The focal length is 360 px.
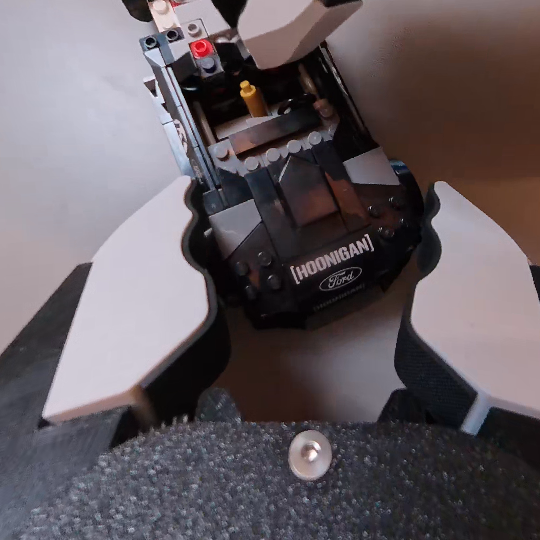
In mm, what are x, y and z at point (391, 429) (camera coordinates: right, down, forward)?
(18, 23, 55)

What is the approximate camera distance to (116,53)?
152 millimetres

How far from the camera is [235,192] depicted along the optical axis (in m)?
0.12

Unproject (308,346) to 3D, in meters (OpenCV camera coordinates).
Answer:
(0.016, 0.028, 0.145)

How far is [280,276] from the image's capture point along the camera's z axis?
11.8 cm

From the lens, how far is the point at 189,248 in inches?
3.81

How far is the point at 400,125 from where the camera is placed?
14.4 centimetres

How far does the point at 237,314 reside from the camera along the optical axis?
5.78 inches

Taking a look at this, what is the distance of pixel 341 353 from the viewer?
0.14 m

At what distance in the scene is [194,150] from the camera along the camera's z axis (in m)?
0.12

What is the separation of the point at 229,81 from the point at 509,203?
12.5 centimetres

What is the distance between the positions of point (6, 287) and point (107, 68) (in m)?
0.10

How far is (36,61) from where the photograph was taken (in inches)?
6.08

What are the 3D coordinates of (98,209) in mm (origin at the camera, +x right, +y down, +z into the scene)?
(-67, -25, 151)
